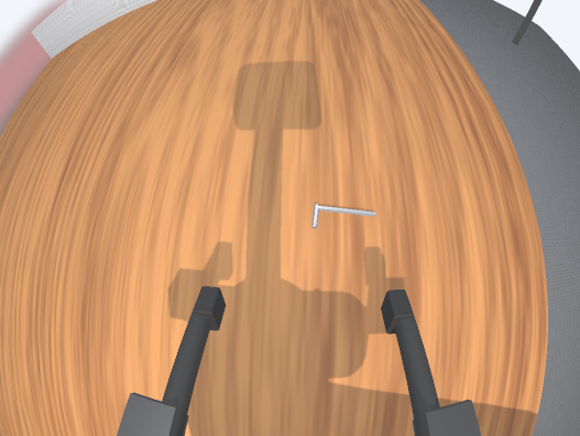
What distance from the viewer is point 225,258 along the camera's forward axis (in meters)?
0.14

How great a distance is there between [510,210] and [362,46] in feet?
0.67

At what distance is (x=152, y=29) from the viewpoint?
0.909 ft

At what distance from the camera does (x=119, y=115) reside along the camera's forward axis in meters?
0.20

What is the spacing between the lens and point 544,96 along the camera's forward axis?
1.07m

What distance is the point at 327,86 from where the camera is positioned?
0.18 metres

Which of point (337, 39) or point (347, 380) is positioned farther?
point (337, 39)

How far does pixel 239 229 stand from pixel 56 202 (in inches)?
8.27

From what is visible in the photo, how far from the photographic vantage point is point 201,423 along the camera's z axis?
10.4cm

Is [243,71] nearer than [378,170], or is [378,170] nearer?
[378,170]

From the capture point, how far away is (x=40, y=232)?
0.530 feet

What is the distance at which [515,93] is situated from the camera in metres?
1.06

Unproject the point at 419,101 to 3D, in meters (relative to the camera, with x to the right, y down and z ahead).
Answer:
(0.107, -0.098, 0.171)

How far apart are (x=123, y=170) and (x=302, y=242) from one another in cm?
15.8

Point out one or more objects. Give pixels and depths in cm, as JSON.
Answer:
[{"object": "hex key", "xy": [337, 210], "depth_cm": 14.0}]

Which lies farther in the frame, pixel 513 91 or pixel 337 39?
pixel 513 91

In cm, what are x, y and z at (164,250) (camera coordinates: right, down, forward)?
(-8.0, 2.0, 14.3)

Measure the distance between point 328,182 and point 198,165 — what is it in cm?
9.0
